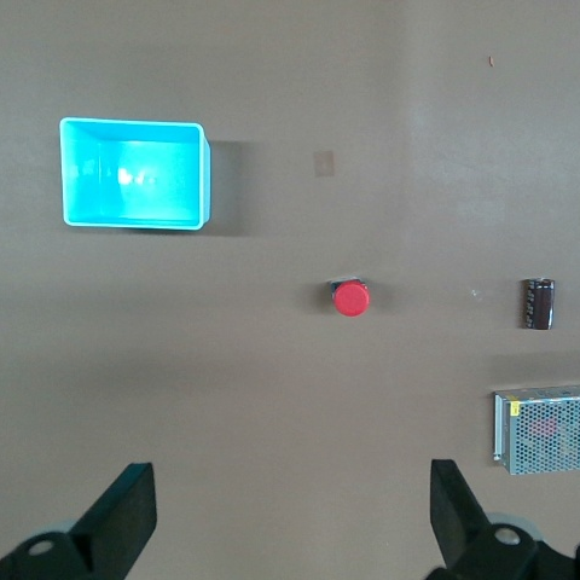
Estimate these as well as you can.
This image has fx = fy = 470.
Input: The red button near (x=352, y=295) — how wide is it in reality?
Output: 4 centimetres
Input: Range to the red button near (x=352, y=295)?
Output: 51 centimetres
